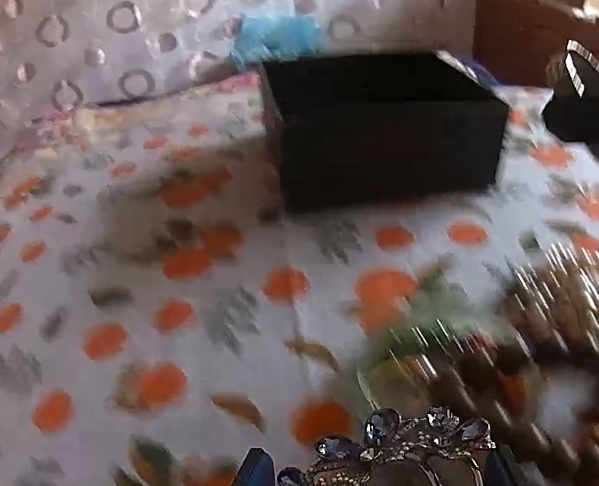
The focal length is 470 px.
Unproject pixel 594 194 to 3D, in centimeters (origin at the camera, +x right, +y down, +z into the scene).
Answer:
(19.2, -4.1, 26.6)

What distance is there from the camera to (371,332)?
18.7 cm

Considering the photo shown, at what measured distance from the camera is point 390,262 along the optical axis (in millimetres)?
221

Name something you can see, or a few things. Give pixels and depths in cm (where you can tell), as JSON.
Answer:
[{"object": "jewelled hair comb", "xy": [390, 453], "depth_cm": 11.2}, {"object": "green glass dish", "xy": [405, 347]}]

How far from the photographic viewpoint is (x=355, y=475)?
0.108 m

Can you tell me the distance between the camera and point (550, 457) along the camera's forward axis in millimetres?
119

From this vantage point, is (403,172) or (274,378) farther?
(403,172)

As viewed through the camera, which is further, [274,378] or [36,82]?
[36,82]

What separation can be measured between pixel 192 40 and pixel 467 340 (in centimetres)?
207.4

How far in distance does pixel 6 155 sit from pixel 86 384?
51.21 inches

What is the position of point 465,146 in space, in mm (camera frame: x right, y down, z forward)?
(90, -57, 245)

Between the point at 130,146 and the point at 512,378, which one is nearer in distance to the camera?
the point at 512,378

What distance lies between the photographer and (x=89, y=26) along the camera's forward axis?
1.746m

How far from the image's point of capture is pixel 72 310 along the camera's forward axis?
8.58 inches

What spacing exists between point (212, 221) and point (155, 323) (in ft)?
0.255

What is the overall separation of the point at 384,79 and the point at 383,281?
0.194 m

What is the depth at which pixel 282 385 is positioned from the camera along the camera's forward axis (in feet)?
0.559

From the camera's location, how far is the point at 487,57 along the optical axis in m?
2.063
